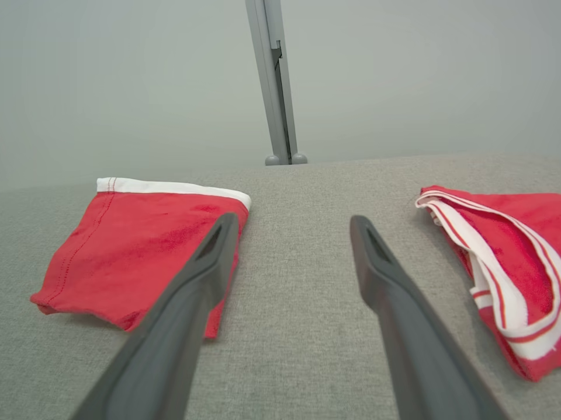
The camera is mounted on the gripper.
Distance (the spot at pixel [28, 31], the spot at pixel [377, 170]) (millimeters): 816
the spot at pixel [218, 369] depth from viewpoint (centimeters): 19.3
